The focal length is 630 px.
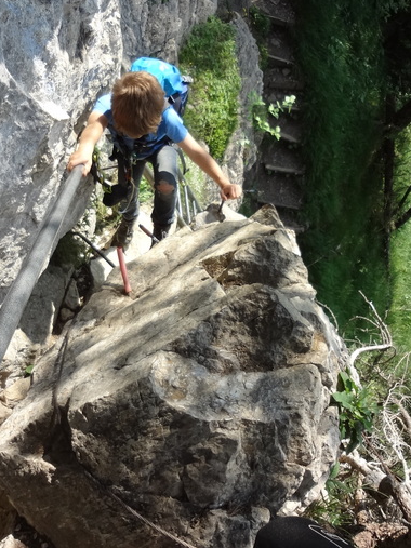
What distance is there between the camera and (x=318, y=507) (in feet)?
12.5

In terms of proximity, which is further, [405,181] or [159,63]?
[405,181]

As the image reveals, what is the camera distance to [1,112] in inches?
111

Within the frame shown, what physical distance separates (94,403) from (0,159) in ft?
4.03

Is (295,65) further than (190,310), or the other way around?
(295,65)

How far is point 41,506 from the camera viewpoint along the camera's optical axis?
286 cm

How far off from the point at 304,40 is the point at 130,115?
8.23 metres

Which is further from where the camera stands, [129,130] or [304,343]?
[129,130]

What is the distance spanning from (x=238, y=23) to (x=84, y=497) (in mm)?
8224

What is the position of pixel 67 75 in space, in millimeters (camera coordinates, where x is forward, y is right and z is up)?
(3675, -826, 1192)

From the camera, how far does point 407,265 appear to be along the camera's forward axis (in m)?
14.0

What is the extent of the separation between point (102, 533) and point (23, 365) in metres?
1.63

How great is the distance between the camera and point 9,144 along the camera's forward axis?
9.73 feet

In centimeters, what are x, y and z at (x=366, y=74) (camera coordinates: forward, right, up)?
(1165, 299, 373)

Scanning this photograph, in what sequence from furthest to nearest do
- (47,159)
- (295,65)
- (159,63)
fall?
(295,65)
(159,63)
(47,159)

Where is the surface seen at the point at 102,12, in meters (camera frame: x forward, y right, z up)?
(4.16, -0.70, 1.78)

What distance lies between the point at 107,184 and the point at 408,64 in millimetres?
10004

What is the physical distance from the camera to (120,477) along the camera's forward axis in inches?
108

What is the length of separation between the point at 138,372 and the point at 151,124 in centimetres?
160

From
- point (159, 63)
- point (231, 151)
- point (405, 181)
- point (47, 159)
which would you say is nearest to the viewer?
point (47, 159)

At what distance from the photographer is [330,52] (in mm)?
10914

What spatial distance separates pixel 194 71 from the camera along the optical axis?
311 inches

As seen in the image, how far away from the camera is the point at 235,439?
2702mm
